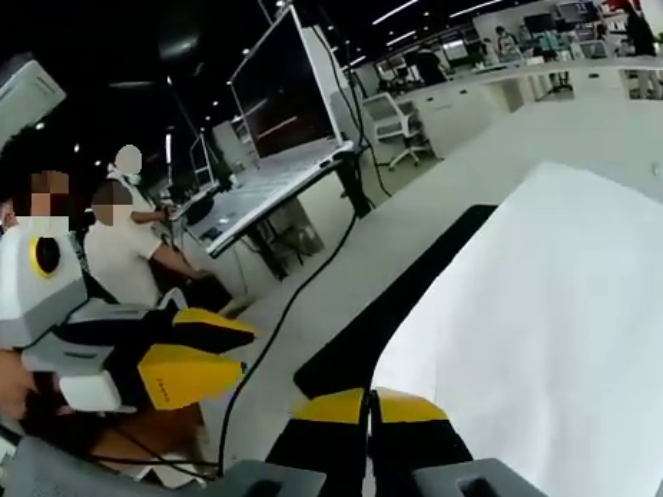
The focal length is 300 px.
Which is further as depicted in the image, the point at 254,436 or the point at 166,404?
the point at 254,436

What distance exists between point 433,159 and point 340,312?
2.97 m

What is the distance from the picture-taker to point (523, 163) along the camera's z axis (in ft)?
1.40

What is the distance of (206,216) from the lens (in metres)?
0.54

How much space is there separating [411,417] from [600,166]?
0.47m

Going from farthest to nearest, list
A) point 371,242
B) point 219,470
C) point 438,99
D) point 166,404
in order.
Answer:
point 438,99 → point 371,242 → point 219,470 → point 166,404

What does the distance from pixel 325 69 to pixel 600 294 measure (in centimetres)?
473.3

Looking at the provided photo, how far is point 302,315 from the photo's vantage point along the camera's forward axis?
35.5 centimetres

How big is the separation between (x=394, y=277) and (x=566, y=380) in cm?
22.4

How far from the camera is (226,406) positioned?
0.28 metres

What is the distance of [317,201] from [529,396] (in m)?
1.83

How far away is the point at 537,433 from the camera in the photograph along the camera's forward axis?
0.370 ft

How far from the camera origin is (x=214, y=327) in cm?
15.6

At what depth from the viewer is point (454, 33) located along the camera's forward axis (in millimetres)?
4218

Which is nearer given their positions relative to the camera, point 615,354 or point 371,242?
point 615,354

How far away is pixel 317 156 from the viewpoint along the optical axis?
0.44 meters

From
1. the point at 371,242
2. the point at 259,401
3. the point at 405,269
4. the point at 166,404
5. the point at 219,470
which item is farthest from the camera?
the point at 371,242

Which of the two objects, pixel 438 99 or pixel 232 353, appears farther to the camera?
pixel 438 99

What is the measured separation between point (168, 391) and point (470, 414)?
16.1 cm

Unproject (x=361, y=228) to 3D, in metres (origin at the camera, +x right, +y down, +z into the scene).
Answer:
(0.049, -0.033, 0.496)

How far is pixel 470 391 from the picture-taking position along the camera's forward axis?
153mm

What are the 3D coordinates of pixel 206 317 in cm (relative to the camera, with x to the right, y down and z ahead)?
(-7.3, 3.9, 16.2)

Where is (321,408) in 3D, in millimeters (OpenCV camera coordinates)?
(-4, 49, 84)
